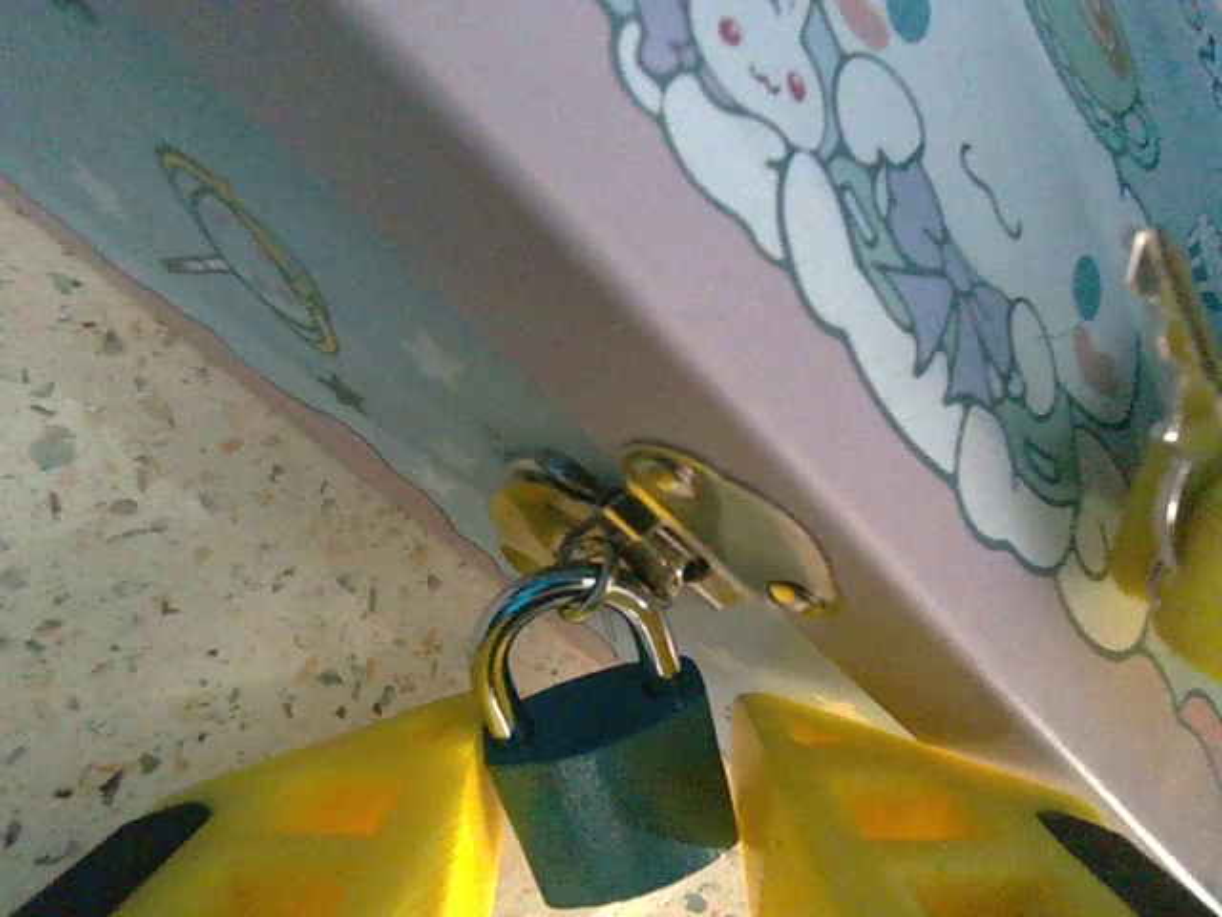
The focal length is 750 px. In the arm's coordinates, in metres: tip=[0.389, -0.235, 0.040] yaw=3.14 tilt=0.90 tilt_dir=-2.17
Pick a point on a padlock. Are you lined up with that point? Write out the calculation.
Padlock: pixel (610, 772)
Where the gripper would land if it went straight down: (620, 730)
Error right in the picture ≈ -0.009 m
Error up in the picture ≈ -0.003 m
Picture right, in the arm's axes = (cos(yaw), sin(yaw)) = (cos(3.14), sin(3.14)) = (-1.000, 0.002)
Picture up, in the arm's axes = (-sin(yaw), cos(yaw)) = (-0.002, -1.000)
Move = error right × picture right + error up × picture up = -0.009 × (-1.000, 0.002) + (-0.003) × (-0.002, -1.000) = (0.009, 0.003) m
Goal = tip + move = (0.389, -0.235) + (0.009, 0.003) = (0.398, -0.232) m
Distance to move = √(0.009² + 0.003²) = 0.009 m
Lined up (within 0.02 m)? 0.009 < 0.02, so yes
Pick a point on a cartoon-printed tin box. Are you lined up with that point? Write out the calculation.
Cartoon-printed tin box: pixel (898, 230)
Where the gripper would land if it went straight down: (620, 730)
Error right in the picture ≈ -0.009 m (measured parallel to the ground, though from here the point appears right of the landing spot)
Error up in the picture ≈ 0.043 m
Picture right, in the arm's axes = (cos(yaw), sin(yaw)) = (cos(3.14), sin(3.14)) = (-1.000, 0.002)
Picture up, in the arm's axes = (-sin(yaw), cos(yaw)) = (-0.002, -1.000)
Move = error right × picture right + error up × picture up = -0.009 × (-1.000, 0.002) + 0.043 × (-0.002, -1.000) = (0.009, -0.043) m
Goal = tip + move = (0.389, -0.235) + (0.009, -0.043) = (0.398, -0.278) m
Distance to move = √(0.009² + (-0.043)²) = 0.044 m
Lined up (within 0.02 m)? 0.044 ≥ 0.02, so no
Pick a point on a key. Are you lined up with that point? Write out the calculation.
Key: pixel (1159, 285)
Where the gripper would land if it went straight down: (620, 730)
Error right in the picture ≈ -0.001 m
Error up in the picture ≈ 0.035 m
Picture right, in the arm's axes = (cos(yaw), sin(yaw)) = (cos(3.14), sin(3.14)) = (-1.000, 0.002)
Picture up, in the arm's axes = (-sin(yaw), cos(yaw)) = (-0.002, -1.000)
Move = error right × picture right + error up × picture up = -0.001 × (-1.000, 0.002) + 0.035 × (-0.002, -1.000) = (0.001, -0.035) m
Goal = tip + move = (0.389, -0.235) + (0.001, -0.035) = (0.390, -0.270) m
Distance to move = √(0.001² + (-0.035)²) = 0.035 m
Lined up (within 0.02 m)? 0.035 ≥ 0.02, so no
